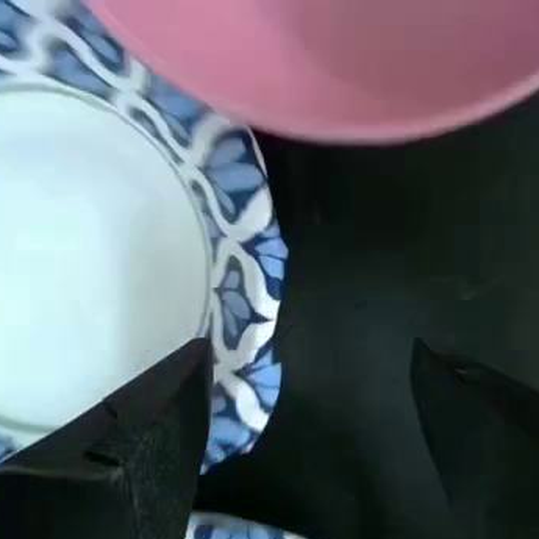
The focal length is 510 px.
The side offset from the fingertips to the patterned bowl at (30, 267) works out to 4.1 in left.
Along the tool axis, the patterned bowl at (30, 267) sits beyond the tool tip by 3.3 in.
